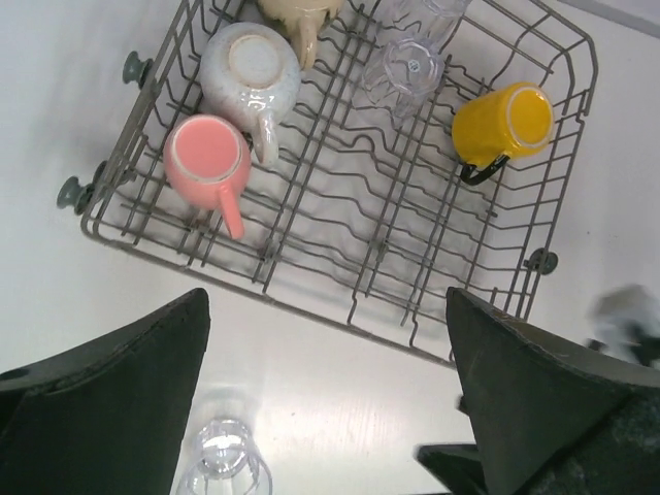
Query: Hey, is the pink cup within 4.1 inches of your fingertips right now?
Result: no
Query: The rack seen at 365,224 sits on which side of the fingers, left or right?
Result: right
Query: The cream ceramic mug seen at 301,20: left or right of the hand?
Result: left
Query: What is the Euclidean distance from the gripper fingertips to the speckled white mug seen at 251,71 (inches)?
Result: 11
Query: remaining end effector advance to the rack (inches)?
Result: 10
